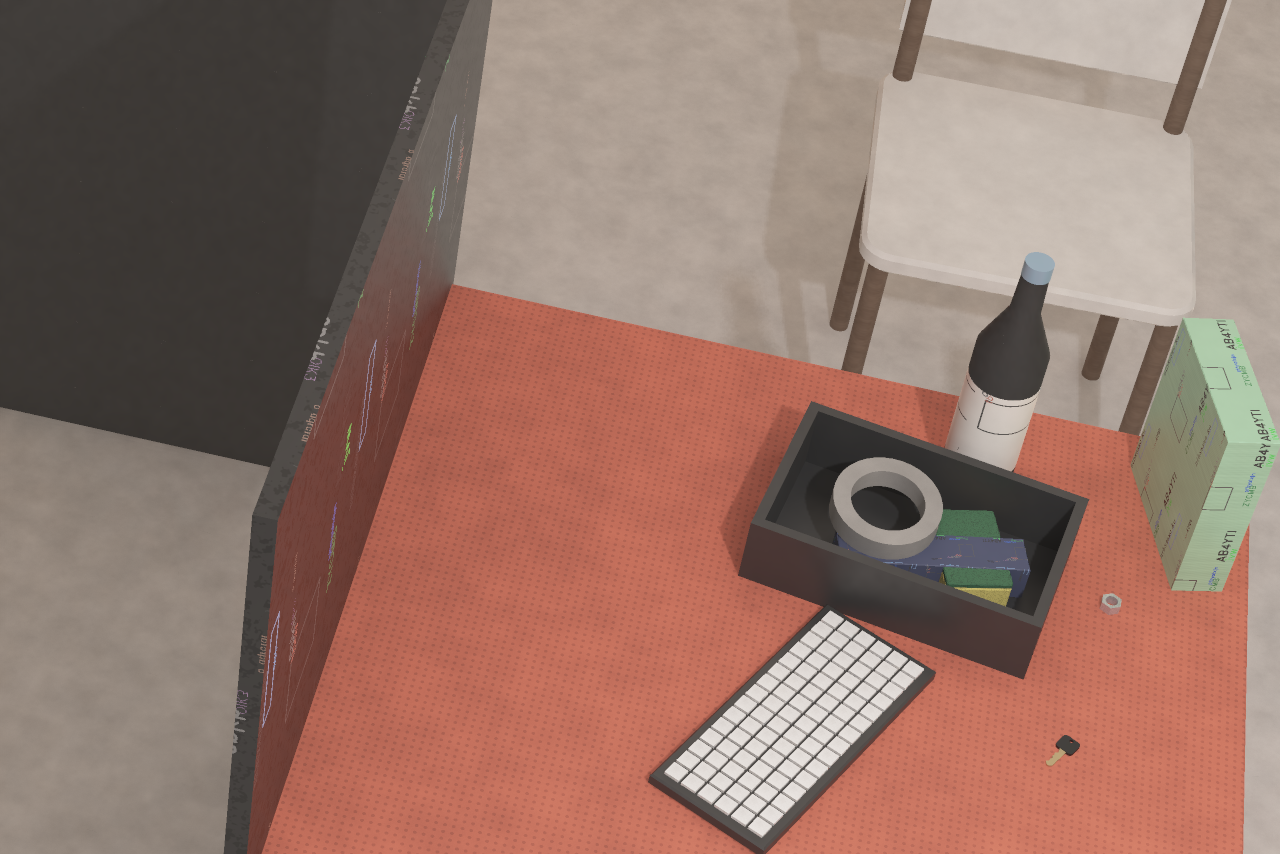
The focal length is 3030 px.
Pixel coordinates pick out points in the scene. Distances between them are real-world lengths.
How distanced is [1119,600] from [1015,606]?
109 millimetres

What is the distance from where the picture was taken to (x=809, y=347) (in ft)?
14.536

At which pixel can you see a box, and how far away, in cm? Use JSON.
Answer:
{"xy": [1204, 454], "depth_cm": 301.4}

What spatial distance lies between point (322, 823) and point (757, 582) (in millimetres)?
541

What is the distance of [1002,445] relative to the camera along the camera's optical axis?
308.7 centimetres

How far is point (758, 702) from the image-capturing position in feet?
9.441

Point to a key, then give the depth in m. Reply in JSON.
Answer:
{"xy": [1063, 749], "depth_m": 2.909}

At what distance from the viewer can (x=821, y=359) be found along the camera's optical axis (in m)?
4.415

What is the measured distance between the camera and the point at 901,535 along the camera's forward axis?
9.829 feet

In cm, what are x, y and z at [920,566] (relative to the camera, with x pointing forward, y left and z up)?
(300.8, -27.9, -13.9)

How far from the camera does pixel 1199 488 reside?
302.4 cm

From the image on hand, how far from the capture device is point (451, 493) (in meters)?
3.045

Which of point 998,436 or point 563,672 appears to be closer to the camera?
point 563,672

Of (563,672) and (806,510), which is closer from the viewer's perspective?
(563,672)

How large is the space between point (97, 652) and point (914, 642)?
1.254 meters

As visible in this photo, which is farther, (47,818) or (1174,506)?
(47,818)

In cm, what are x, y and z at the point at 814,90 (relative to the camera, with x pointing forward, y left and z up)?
(489.7, -28.2, 54.4)

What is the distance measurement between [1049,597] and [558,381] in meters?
0.581

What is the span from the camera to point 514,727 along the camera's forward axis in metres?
2.831
